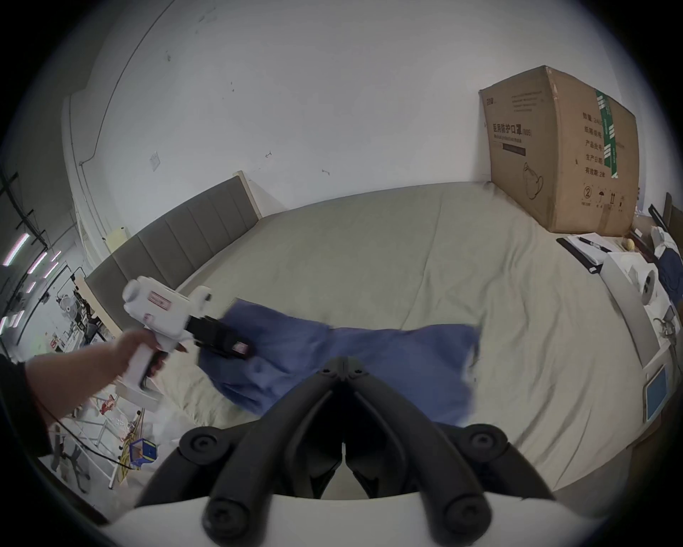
Query: Check: pixel (x=424, y=332) nearer than 100 mm to camera? Write 1 for yes and 0 for no.
Result: 0
Query: I'd like the distance from the camera to pixel (x=324, y=170). Tell me briefly.
Result: Depth: 1079 mm.
Query: Say how far pixel (x=308, y=212) is from pixel (x=287, y=147). Answer in a sentence.
Result: That's roughly 445 mm.
Query: Depth of pixel (x=332, y=207) from the viewer? Tell me briefly.
Result: 1004 mm, roughly.
Query: Does pixel (x=421, y=312) sit beyond the 220 mm mark from the camera? Write 1 for yes and 0 for no.
Result: 1
Query: How far do you reckon pixel (x=324, y=170) is from pixel (x=332, y=207)? Answer in a sentence.
Result: The distance is about 279 mm.
Query: What's the depth of pixel (x=240, y=360) in this frame? Tell me briefly.
Result: Roughly 282 mm from the viewpoint.
